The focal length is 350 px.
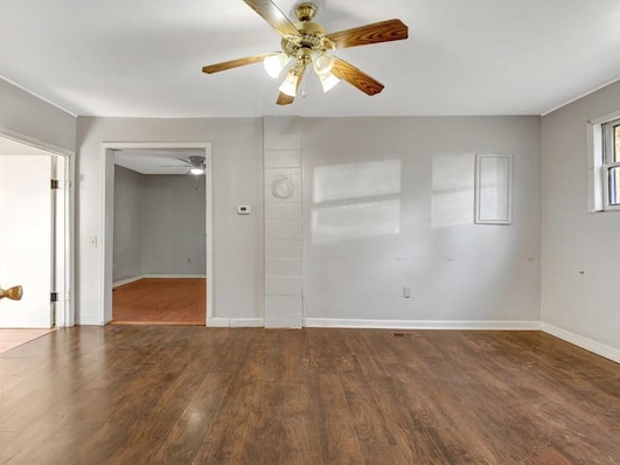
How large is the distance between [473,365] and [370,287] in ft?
4.38

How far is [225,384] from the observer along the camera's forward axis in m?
2.49

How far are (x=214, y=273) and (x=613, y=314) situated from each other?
3.87m

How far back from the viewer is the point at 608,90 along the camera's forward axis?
330 centimetres

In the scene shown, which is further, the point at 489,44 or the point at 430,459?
the point at 489,44

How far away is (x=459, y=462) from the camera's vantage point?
1751 millimetres

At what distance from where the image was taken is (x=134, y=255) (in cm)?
746

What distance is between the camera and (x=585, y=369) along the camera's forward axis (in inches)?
118

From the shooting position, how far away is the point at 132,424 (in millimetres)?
1933

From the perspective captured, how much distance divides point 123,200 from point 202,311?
3639 millimetres

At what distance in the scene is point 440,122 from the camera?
4.12 m

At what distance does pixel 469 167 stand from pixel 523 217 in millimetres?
830

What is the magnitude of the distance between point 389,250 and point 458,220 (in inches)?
33.7

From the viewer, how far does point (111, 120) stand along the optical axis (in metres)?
3.92

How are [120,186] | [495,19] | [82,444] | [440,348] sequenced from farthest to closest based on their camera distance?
[120,186] → [440,348] → [495,19] → [82,444]

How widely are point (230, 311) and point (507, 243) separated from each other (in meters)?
3.27

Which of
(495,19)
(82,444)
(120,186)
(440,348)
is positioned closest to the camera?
(82,444)

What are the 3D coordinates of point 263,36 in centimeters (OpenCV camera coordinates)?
(-32, -132, 233)

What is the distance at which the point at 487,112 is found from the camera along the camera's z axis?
4.01 metres

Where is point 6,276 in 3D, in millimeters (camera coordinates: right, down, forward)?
(-3347, 483, 3604)

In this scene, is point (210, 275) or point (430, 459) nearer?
point (430, 459)

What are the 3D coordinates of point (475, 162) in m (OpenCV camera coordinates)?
(1.88, -0.79, 4.11)

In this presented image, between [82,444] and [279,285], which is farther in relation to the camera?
[279,285]
